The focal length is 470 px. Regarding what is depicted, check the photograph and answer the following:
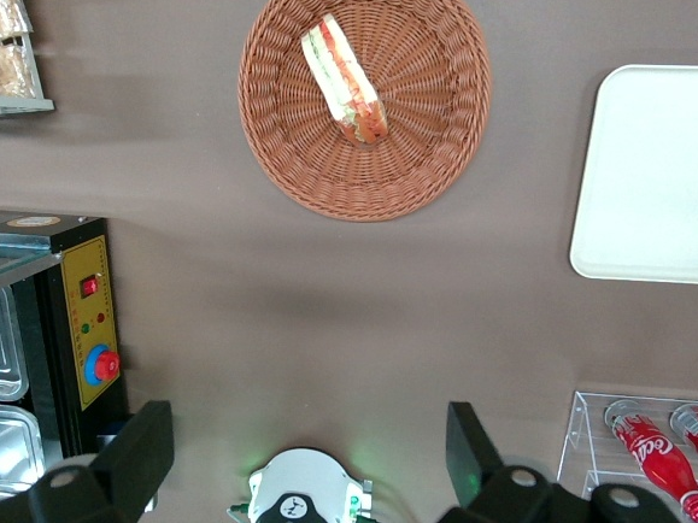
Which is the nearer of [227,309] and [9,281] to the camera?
[9,281]

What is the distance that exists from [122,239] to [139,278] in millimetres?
63

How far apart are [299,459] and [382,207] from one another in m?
0.416

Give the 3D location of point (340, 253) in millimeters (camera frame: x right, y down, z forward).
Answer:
(-12, -11, 652)

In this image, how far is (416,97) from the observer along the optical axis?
575 millimetres

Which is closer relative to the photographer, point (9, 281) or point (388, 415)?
point (9, 281)

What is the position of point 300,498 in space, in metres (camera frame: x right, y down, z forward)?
(-0.068, 0.334, 0.658)

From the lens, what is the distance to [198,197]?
0.647 meters

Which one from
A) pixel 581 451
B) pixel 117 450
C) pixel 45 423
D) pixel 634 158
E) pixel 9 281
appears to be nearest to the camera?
pixel 117 450

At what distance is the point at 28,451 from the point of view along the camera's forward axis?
0.649 meters

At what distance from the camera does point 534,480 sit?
10.3cm

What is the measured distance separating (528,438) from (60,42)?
33.87 inches

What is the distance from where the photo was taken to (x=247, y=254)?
665mm

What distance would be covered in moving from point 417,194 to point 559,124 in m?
0.198

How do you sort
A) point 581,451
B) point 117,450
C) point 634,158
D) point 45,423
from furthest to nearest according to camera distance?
point 581,451 > point 45,423 > point 634,158 > point 117,450

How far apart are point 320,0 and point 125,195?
37.0cm

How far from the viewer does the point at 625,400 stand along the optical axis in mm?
675

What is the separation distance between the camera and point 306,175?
0.602m

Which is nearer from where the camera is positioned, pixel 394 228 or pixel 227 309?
pixel 394 228

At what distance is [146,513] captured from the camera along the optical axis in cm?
82.7

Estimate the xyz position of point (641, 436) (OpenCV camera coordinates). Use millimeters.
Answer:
(378, 227, 602)

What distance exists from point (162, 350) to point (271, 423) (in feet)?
0.681

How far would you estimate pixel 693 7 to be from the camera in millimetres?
529
